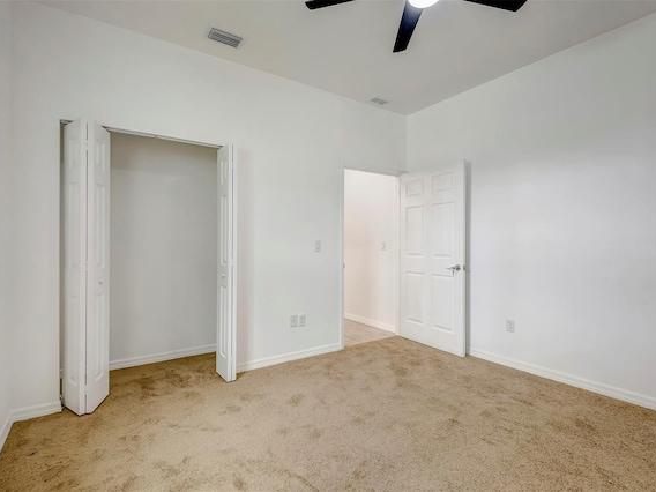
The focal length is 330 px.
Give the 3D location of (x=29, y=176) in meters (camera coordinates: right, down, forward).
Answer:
(-2.04, -0.48, 2.27)

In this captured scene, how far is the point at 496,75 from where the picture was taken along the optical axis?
10.9ft

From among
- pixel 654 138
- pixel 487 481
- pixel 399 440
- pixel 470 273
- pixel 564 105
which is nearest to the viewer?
pixel 487 481

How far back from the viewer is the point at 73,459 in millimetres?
1826

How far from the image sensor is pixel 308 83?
347 centimetres

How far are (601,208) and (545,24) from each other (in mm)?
1503

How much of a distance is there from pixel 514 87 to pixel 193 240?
363 cm

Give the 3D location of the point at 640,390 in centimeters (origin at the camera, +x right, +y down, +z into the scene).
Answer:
(234, 109, 248)

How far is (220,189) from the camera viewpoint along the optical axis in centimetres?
297

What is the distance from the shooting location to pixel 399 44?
2266 mm

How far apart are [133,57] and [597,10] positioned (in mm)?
3513

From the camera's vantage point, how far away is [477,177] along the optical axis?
141 inches

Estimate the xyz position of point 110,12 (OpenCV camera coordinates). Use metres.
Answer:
(-1.58, -1.70, 2.41)

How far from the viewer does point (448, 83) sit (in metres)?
3.49

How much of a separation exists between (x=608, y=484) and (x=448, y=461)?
2.49ft

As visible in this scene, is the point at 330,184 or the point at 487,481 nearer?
the point at 487,481

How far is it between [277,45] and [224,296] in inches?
86.0

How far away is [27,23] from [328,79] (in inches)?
92.5

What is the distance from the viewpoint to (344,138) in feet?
12.4

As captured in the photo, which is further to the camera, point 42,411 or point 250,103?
point 250,103

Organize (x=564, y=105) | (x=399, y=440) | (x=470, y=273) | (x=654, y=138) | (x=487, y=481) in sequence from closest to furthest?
(x=487, y=481) < (x=399, y=440) < (x=654, y=138) < (x=564, y=105) < (x=470, y=273)

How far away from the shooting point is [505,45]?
2.81m

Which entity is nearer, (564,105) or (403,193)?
(564,105)
